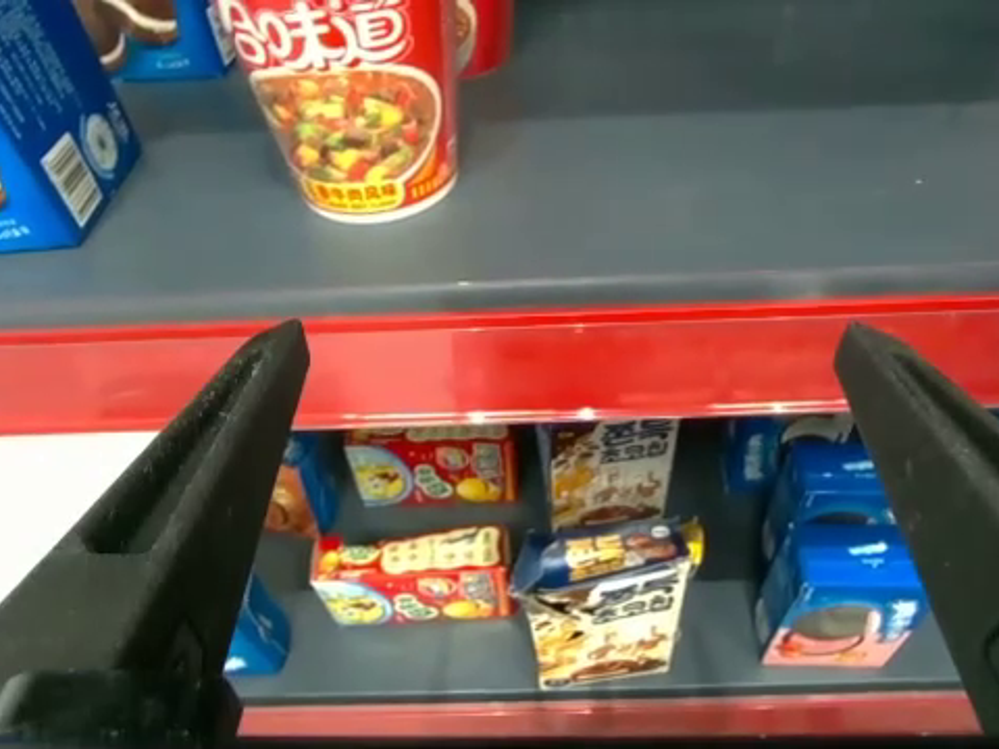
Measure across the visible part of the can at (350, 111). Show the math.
Actual size: about 6.5 cm
Edges: (263, 111), (454, 111)
Size in pixels = 454 - 263 = 191 px
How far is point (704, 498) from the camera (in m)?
0.613
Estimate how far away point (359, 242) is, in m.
0.243
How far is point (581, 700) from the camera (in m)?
0.505
